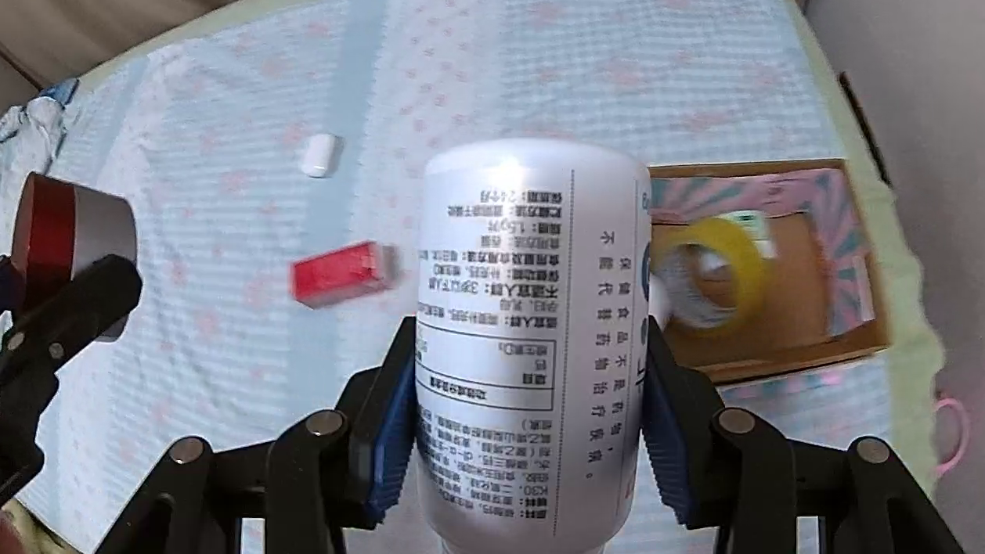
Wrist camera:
**Which is closer: the white bottle located at <525, 378>, the red block located at <341, 272>?
A) the white bottle B) the red block**
A

**Hey, how wide's the red block located at <341, 272>?
A) 96 mm B) 52 mm**
B

**How far is the yellow tape roll located at <713, 276> from where the picture was taken?
A) 799 mm B) 101 mm C) 201 mm D) 401 mm**
D

**The small white case located at <319, 152> is how far from the camera?
A) 850 mm B) 552 mm C) 1310 mm D) 2018 mm**
B

**If I'm looking through this camera, how far away is the open box located at <850, 300>?
A) 339 mm B) 594 mm**
A

